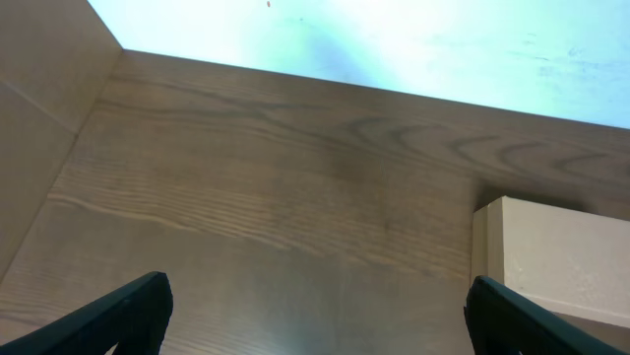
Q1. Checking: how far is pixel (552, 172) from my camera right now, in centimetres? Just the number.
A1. 59.6

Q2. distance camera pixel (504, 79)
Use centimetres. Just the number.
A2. 57.3

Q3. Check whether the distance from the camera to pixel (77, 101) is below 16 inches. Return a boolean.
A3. False

